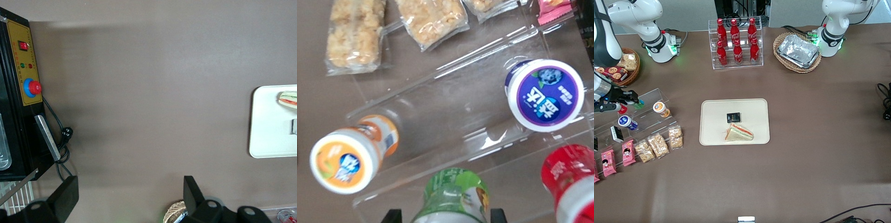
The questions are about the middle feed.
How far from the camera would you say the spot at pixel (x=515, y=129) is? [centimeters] 37.3 cm
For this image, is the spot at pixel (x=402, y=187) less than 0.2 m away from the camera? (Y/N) N
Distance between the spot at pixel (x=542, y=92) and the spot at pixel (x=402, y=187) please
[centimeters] 29.4 cm
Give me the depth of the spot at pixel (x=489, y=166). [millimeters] 388 mm
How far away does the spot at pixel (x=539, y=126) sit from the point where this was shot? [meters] 0.201 m
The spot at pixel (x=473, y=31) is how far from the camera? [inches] 14.1 in
